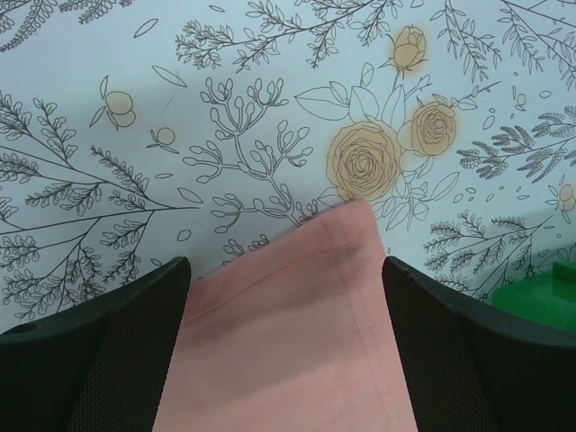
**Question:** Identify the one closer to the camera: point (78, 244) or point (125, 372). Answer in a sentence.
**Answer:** Of point (78, 244) and point (125, 372), the lower depth value goes to point (125, 372).

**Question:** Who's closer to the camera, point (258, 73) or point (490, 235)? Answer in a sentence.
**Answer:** Looking at point (258, 73) and point (490, 235), what sits nearer the lens is point (258, 73).

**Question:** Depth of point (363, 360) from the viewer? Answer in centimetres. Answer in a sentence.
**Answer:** The distance from the camera to point (363, 360) is 19.1 centimeters.

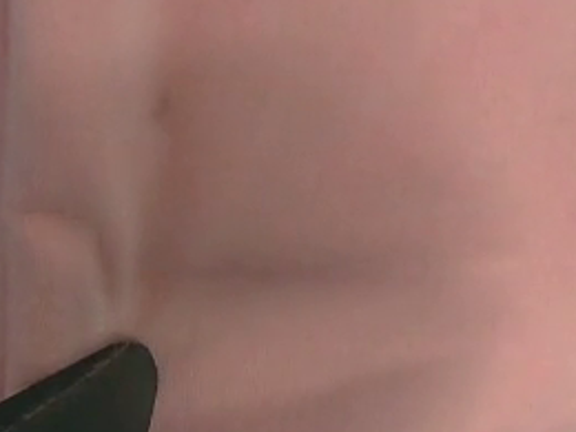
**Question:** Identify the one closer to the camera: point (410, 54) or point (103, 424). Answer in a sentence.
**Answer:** Of point (410, 54) and point (103, 424), the lower depth value goes to point (103, 424).

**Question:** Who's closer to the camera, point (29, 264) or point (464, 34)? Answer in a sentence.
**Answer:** Looking at point (29, 264) and point (464, 34), what sits nearer the lens is point (29, 264).

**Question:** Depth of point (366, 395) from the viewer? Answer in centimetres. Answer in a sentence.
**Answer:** The distance from the camera to point (366, 395) is 17.9 centimeters.

